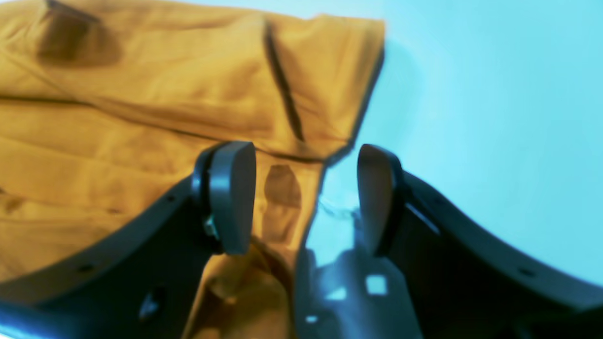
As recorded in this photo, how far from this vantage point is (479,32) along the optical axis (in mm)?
182

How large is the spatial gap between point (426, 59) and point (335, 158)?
0.099 meters

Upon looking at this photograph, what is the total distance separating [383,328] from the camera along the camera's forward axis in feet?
0.513

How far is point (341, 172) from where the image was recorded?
148mm

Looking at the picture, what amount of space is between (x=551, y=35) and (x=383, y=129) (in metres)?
0.143

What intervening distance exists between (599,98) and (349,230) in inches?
8.03

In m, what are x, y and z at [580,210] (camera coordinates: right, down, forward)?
(0.187, 0.027, 0.175)

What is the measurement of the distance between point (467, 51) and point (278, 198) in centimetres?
16.2

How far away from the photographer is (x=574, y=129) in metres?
0.180

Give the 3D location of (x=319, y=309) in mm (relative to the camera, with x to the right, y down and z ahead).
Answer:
(10, 74, 140)

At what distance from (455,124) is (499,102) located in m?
0.036

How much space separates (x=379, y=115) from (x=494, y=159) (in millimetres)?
83

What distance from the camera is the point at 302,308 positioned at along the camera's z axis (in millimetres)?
139

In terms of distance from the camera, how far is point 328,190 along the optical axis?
14.6 cm

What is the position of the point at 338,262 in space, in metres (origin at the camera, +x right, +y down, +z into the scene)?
(0.020, 0.051, 0.146)

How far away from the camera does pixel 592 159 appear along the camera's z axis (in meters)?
0.178

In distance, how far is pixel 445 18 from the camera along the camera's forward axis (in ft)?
0.596

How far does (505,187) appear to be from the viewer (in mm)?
174
